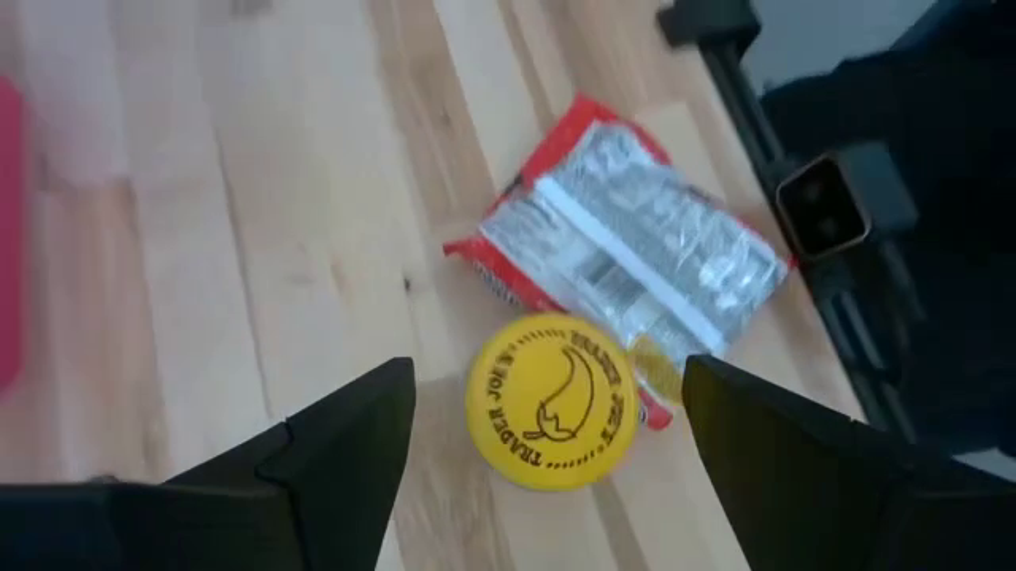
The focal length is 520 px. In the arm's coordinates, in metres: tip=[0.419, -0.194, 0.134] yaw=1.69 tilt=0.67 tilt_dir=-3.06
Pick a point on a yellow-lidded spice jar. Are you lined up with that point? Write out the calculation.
Yellow-lidded spice jar: pixel (553, 402)
Where the gripper would land if lowered straight down: (546, 396)
Offset right in the image ~ 0.002 m
Offset up in the image ~ -0.001 m
Image right, in the arm's axes = (cos(yaw), sin(yaw)) = (cos(1.69), sin(1.69)) = (-0.119, 0.993)
Image up, in the arm's axes = (-sin(yaw), cos(yaw)) = (-0.993, -0.119)
Move = offset right * image right + offset up * image up = 0.002 * (-0.119, 0.993) + (-0.001) * (-0.993, -0.119) = (0.001, 0.002) m
Target = tip + move = (0.419, -0.194) + (0.001, 0.002) = (0.420, -0.192) m
Distance to move = sqrt(0.001**2 + 0.002**2) = 0.002 m
Lined up (within 0.02 m)? 0.002 < 0.02, so yes
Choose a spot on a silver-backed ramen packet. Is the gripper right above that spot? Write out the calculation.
Silver-backed ramen packet: pixel (618, 252)
Where the gripper would land if lowered straight down: (546, 396)
Offset right in the image ~ 0.040 m
Offset up in the image ~ 0.072 m
Image right, in the arm's axes = (cos(yaw), sin(yaw)) = (cos(1.69), sin(1.69)) = (-0.119, 0.993)
Image up, in the arm's axes = (-sin(yaw), cos(yaw)) = (-0.993, -0.119)
Move = offset right * image right + offset up * image up = 0.040 * (-0.119, 0.993) + 0.072 * (-0.993, -0.119) = (-0.076, 0.031) m
Target = tip + move = (0.419, -0.194) + (-0.076, 0.031) = (0.343, -0.163) m
Distance to move = sqrt((-0.076)**2 + 0.031**2) = 0.082 m
Lined up (within 0.02 m)? 0.082 >= 0.02, so no
